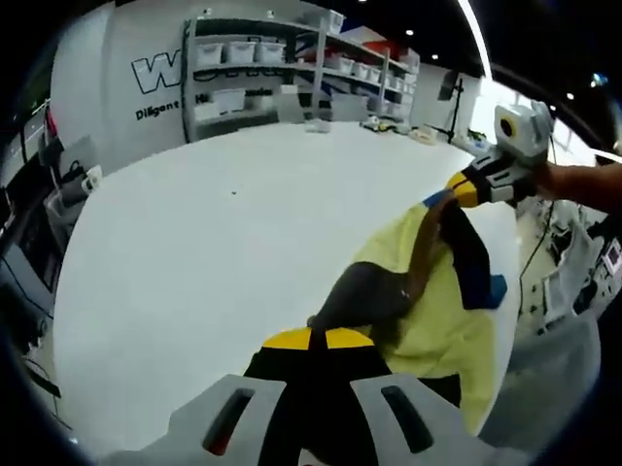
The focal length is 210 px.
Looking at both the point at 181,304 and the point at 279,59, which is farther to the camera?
the point at 279,59

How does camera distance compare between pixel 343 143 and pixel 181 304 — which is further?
pixel 343 143

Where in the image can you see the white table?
(214,252)

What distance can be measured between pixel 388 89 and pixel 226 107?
10.504ft

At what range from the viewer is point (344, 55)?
8.343 ft

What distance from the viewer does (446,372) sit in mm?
154

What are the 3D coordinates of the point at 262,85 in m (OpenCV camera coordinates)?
(-0.698, -1.957, 2.186)

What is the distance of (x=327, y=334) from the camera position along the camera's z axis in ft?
0.308

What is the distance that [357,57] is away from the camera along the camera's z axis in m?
2.590

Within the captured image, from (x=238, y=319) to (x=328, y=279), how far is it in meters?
0.125

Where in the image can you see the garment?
[362, 296]

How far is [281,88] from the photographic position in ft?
6.257

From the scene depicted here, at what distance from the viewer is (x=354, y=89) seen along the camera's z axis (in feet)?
10.391

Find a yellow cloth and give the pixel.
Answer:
(437, 330)

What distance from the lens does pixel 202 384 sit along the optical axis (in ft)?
0.460

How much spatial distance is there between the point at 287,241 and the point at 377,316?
0.211m

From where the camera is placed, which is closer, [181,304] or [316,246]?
[181,304]

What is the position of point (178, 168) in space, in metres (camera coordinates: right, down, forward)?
(-0.424, -0.199, 0.517)

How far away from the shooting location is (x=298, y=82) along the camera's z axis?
7.946 feet

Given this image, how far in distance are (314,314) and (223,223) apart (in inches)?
8.67
